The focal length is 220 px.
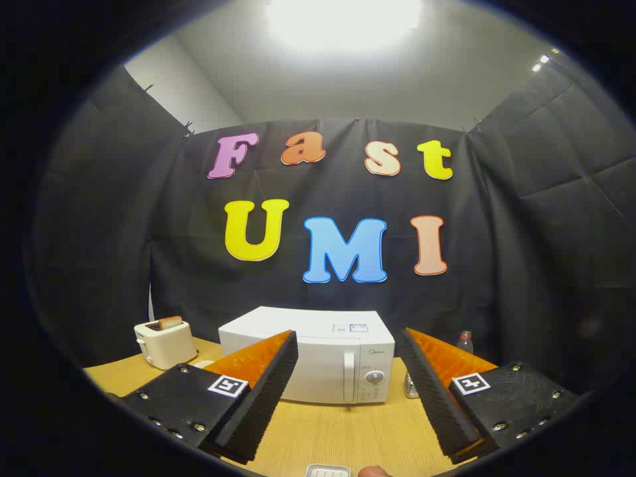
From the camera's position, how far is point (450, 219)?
0.843m

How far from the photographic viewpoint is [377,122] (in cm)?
103.8

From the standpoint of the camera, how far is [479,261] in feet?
2.392

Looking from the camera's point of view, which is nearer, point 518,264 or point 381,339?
point 381,339

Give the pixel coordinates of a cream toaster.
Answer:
(165, 341)

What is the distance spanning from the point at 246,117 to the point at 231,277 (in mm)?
2207

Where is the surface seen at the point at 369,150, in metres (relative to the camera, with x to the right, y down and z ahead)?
(0.241, -0.513, 0.986)

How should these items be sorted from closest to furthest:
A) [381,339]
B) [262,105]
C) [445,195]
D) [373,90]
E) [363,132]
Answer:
[381,339], [445,195], [363,132], [373,90], [262,105]

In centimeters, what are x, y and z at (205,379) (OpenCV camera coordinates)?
(-5.6, 7.2, 6.9)

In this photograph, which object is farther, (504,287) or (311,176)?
(311,176)

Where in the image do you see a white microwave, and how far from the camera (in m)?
(326, 361), 0.376 m

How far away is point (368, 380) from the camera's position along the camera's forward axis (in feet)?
1.176

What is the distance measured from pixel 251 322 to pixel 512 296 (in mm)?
904

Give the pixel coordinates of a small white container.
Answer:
(328, 471)

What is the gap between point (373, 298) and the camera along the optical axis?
32.70 inches

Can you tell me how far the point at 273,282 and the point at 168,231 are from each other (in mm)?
653

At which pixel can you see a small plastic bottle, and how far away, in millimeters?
(464,341), 381 millimeters

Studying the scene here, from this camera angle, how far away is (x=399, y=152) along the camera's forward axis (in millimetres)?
968

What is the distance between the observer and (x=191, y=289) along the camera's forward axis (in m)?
0.883

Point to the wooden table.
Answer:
[345,430]

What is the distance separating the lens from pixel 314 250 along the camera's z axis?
35.38 inches

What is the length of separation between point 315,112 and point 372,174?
61.75 inches
